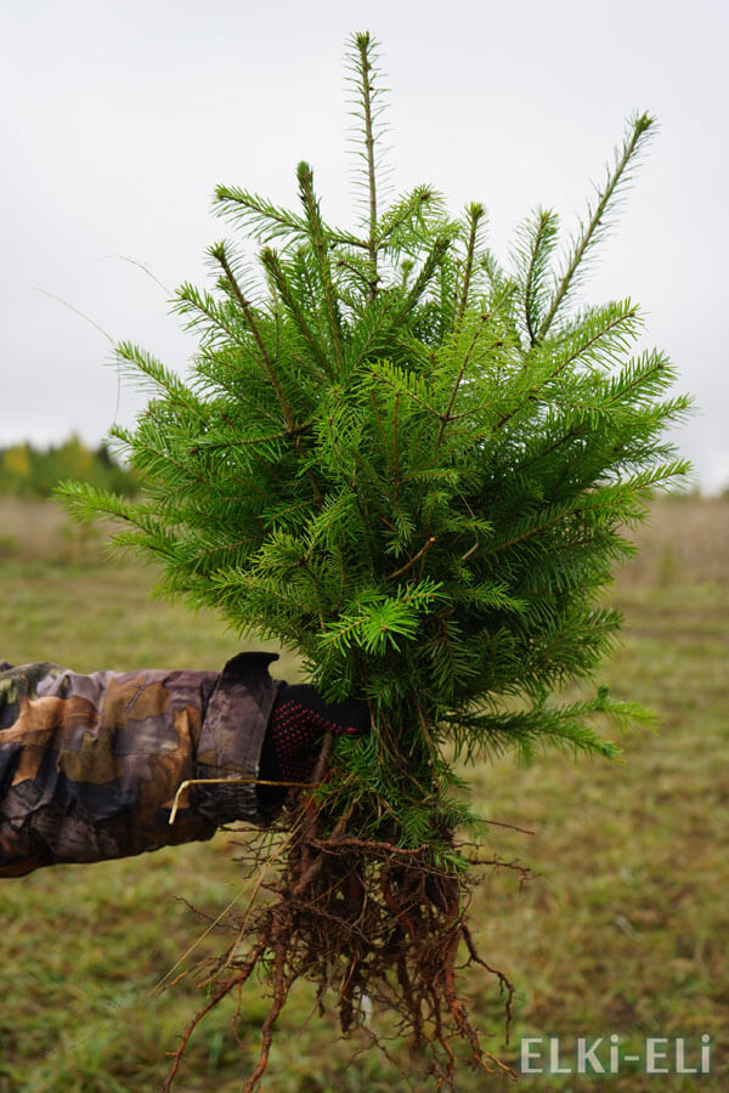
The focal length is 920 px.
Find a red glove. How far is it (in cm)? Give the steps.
Position in the image: (305, 731)
Opposite edges: (261, 766), (352, 698)
Apparent size = √((352 - 261)² + (766 - 698)²) = 114 px
Real size ≈ 9.2 cm
Depth = focal length · real size / apparent size = 920 · 9.2 / 114 = 74.2 cm
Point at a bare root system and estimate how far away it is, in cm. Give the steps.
Position in the image: (357, 946)
Opposite edges: (250, 900), (510, 1012)
Apparent size = √((510 - 250)² + (1012 - 900)²) = 283 px
Real size ≈ 21.6 cm
Depth = focal length · real size / apparent size = 920 · 21.6 / 283 = 70.2 cm
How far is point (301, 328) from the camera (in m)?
0.639
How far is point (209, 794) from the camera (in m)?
0.756
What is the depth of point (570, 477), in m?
0.671
